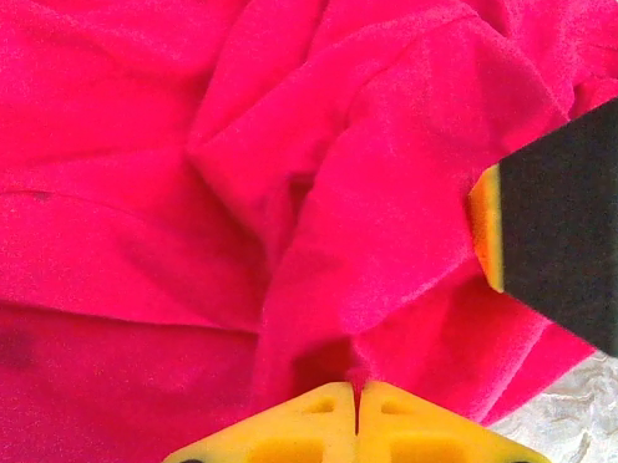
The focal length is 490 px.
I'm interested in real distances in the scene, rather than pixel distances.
**Question:** How far are point (82, 371) and point (273, 385) from each other? Tell me briefly.
**Answer:** They're about 0.053 metres apart.

**Question:** How far is point (81, 76) from me, looking through this camera? Tell me briefly.
**Answer:** It's 0.152 metres away.

**Question:** Tell me the distance from the viewpoint to point (314, 266). Tell me briefly.
**Answer:** The camera is 0.124 metres from point (314, 266).

**Question:** Tell me if point (46, 196) is beyond 0.08 metres from the camera.
**Answer:** Yes

**Question:** please estimate depth for point (384, 276)
Tell me briefly.
**Answer:** 0.127 metres from the camera.

**Question:** Please tell me the depth of point (273, 385) as seen from the camera. Tell me briefly.
**Answer:** Around 0.115 metres.

**Question:** How far off is point (314, 266) from point (46, 196)? Tell me briefly.
**Answer:** roughly 0.074 metres

**Question:** Quick one: depth of point (82, 371)? Tell me briefly.
**Answer:** Depth: 0.131 metres.

